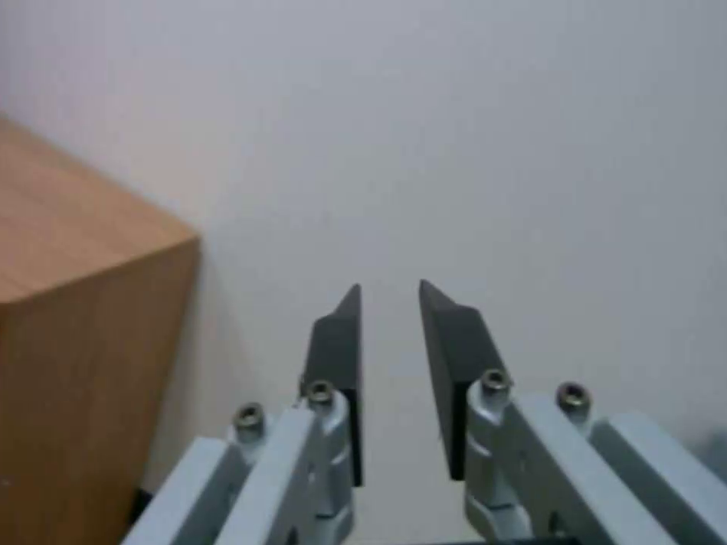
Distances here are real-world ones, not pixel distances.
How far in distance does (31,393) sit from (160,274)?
0.622ft

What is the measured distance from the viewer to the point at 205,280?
0.63 m

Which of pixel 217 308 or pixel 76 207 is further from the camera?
pixel 217 308

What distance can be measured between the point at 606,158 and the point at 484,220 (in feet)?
0.61

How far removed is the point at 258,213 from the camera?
0.60 m

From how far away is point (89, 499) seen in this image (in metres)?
0.51

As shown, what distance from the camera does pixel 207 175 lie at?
595mm

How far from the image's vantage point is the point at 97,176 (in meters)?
0.59

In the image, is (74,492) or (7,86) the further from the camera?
(7,86)

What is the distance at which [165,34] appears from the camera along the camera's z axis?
1.845 feet

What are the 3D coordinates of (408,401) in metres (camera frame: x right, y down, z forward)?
(0.078, 0.167, 0.637)

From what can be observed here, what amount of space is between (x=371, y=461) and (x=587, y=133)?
1.734 feet

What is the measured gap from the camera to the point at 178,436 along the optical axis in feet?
2.25

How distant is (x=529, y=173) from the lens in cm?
55.5

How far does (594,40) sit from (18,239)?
0.72 metres

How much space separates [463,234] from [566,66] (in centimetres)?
22.8

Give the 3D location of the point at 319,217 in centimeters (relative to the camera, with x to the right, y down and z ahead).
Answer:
(-6.9, -6.6, 59.2)

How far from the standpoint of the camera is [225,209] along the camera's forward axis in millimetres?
602

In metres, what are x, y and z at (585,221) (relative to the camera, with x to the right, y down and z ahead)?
(0.339, -0.058, 0.561)

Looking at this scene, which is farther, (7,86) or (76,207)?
(7,86)
